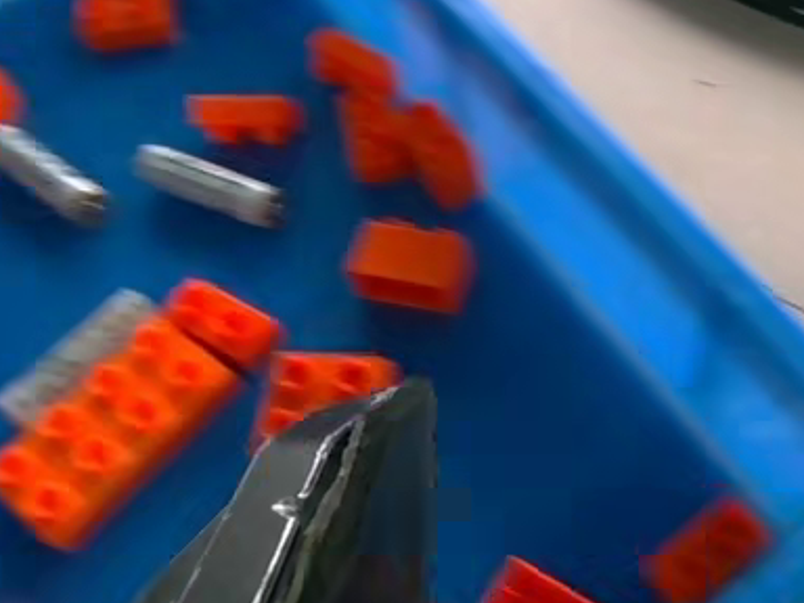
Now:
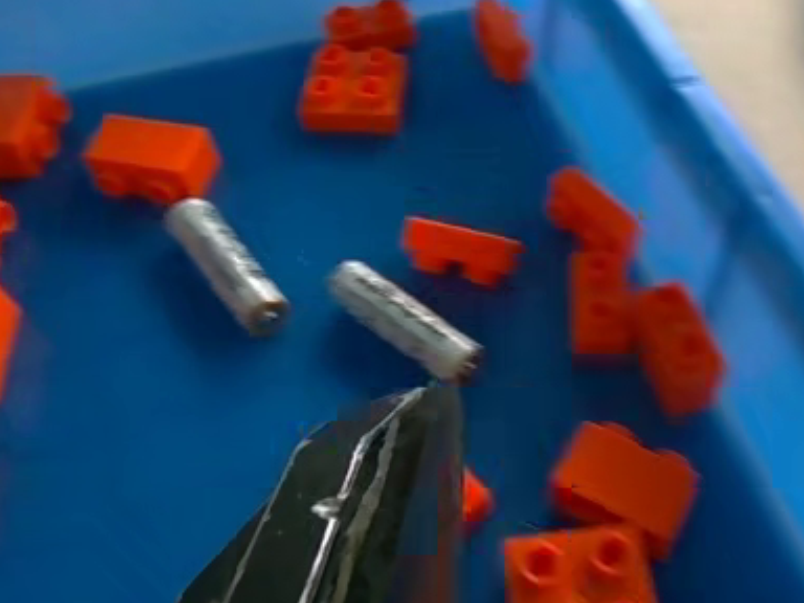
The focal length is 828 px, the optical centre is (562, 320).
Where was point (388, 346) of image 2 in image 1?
[198, 207]
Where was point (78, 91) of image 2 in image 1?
out of view
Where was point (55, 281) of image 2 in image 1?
out of view
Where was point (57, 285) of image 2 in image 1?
out of view
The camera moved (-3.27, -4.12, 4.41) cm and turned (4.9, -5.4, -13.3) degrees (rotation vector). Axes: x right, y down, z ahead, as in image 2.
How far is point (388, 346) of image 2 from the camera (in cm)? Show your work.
In image 1: (198, 207)
Lens distortion: small
With the camera's turn undone = (198, 207) rotated by (-4.9, 5.4, 13.3) degrees = (316, 212)
Shift in y = 212 - 346 = -134 px
Pixels from centre = 212 - 320 = -108 px
Depth = (focal length * move down - pixels from centre * move ahead) / shift = (828 * (-4.12) - (-108) * 4.41) / (-134) = (-3411.36 - (-476.28)) / (-134) = -2935.08 / (-134) = 21.9 cm
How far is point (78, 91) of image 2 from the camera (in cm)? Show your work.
In image 1: out of view, so can't triangulate
Depth by eye: about 26.7 cm
